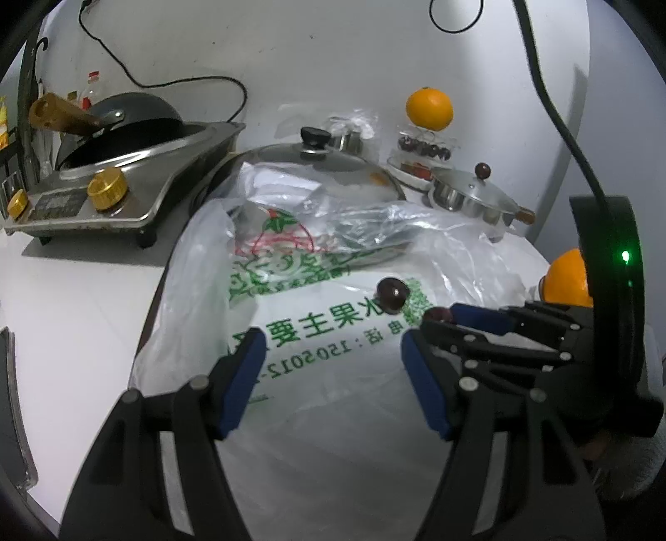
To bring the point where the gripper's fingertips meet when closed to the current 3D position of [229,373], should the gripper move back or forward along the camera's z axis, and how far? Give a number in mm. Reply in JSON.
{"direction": "back", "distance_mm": 49}

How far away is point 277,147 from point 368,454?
35.8 centimetres

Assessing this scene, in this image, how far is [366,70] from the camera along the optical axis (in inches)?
17.58

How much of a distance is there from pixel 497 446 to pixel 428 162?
18.83 inches

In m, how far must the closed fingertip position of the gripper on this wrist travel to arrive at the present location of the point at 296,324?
0.063

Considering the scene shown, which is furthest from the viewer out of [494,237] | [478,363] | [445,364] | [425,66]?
[425,66]

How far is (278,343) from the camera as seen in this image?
0.561 feet

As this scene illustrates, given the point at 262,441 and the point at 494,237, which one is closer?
the point at 262,441

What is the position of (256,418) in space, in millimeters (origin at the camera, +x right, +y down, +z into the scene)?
(-44, 86, 126)

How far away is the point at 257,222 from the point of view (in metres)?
0.194

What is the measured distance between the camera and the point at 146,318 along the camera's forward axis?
0.525ft

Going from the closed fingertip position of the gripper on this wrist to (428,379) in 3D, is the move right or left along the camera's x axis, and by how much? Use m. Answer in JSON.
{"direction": "right", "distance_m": 0.035}

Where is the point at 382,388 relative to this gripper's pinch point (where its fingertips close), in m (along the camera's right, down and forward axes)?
(0.034, 0.044, 0.023)

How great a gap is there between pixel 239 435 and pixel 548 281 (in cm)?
32.8

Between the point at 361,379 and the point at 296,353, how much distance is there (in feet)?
0.155

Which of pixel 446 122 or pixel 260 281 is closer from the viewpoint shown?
pixel 260 281

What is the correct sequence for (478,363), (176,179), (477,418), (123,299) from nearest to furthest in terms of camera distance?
(477,418)
(478,363)
(123,299)
(176,179)

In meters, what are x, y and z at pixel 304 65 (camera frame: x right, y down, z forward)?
(-0.059, -0.453, 0.431)

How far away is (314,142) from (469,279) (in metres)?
0.244

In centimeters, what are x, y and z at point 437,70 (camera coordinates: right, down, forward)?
(25.6, -47.9, 43.7)

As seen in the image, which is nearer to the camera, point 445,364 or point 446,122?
point 445,364

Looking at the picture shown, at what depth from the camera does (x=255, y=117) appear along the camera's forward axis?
0.499 meters

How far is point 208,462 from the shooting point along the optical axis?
0.044m

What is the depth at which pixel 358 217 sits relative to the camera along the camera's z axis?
210mm

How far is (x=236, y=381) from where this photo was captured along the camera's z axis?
0.266 ft

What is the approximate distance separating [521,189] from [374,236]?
762 millimetres

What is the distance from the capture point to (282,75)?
443 millimetres
